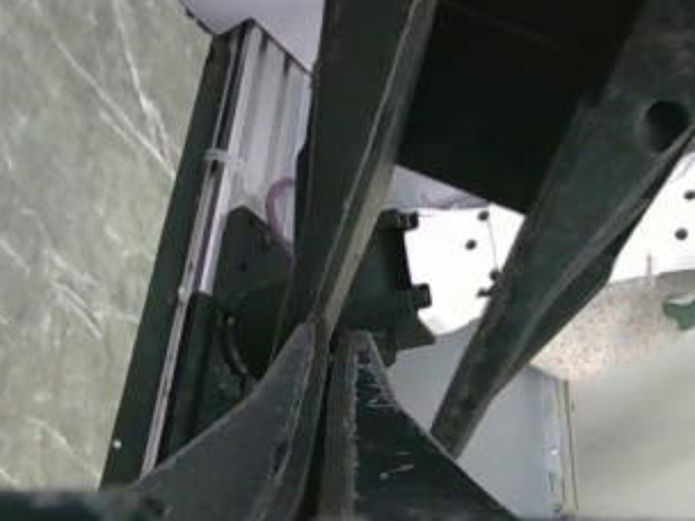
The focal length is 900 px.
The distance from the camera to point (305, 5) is seven hundred thirty-four millimetres.
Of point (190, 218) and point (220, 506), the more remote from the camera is point (190, 218).
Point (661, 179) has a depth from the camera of one hundred fifty-seven millimetres.
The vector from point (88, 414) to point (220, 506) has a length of four hundred thirty-seven millimetres.
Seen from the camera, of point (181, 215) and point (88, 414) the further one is point (181, 215).
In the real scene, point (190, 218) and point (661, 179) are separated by four hundred eighty-eight millimetres, point to point.
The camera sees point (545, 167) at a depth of one hundred eighty-eight millimetres.
